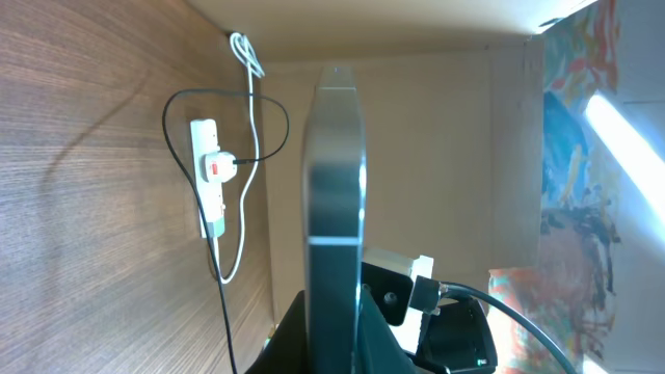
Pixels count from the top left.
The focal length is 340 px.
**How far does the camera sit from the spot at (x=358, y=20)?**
68.0 centimetres or so.

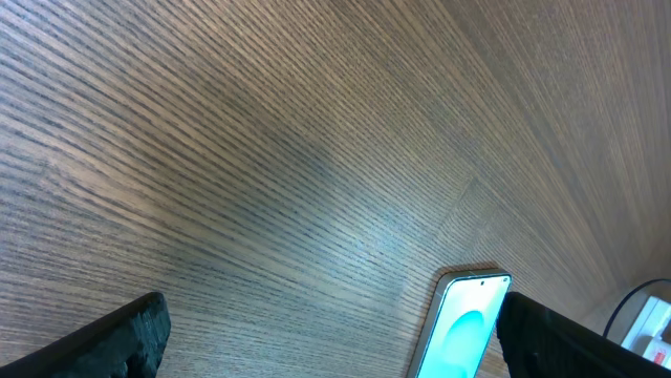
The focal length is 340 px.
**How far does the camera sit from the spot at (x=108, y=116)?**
9.9 centimetres or so.

